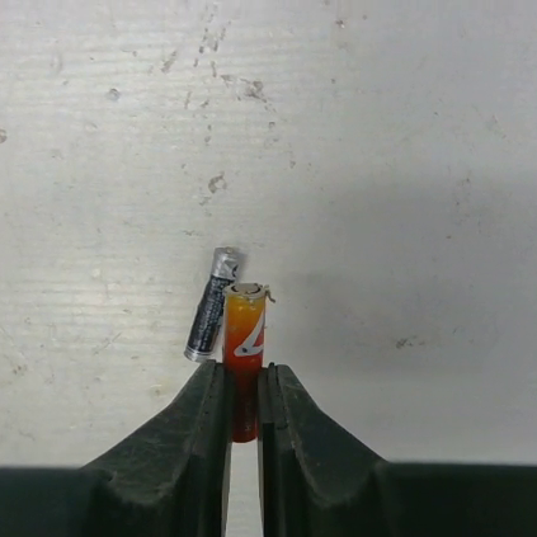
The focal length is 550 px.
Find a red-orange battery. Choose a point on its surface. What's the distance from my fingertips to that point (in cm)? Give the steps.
Where the fingertips would meet: pixel (243, 371), depth ≈ 14.9 cm
Red-orange battery: pixel (244, 333), depth ≈ 13.6 cm
Ahead = object depth − fingertip depth = 13.6 − 14.9 = -1.3 cm
Right of the fingertips ≈ 0.0 cm
Down from the fingertips ≈ -1.1 cm
Straight-line distance = √(ahead² + right² + down²) = √((-1.3)² + 0.0² + (-1.1)²) = 1.7 cm
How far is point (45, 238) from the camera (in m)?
0.200
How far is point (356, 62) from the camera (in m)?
0.182
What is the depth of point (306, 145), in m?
0.189
